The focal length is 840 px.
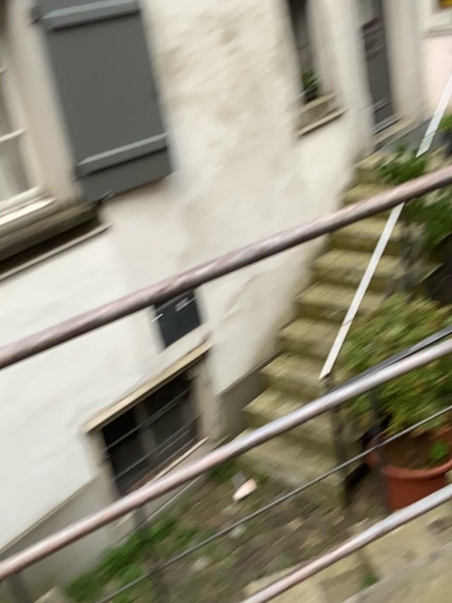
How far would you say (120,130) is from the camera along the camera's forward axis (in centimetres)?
502

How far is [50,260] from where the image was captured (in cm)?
482

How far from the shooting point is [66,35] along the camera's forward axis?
15.2ft

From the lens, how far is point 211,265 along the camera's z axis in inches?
55.0

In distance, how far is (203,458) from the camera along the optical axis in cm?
142

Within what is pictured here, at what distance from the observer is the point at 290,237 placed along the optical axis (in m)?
1.39

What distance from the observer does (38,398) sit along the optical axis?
4895 millimetres

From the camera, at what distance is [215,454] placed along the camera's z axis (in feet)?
4.65

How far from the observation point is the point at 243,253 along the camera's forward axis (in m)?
1.45

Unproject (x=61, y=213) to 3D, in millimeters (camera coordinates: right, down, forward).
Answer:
(-923, -495, 4770)
